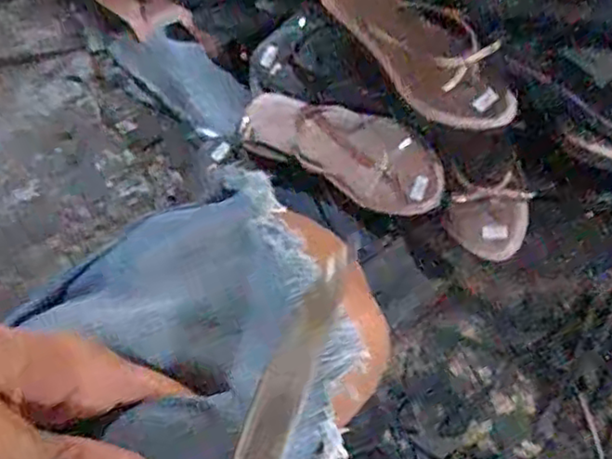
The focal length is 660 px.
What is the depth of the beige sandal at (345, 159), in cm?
70.1
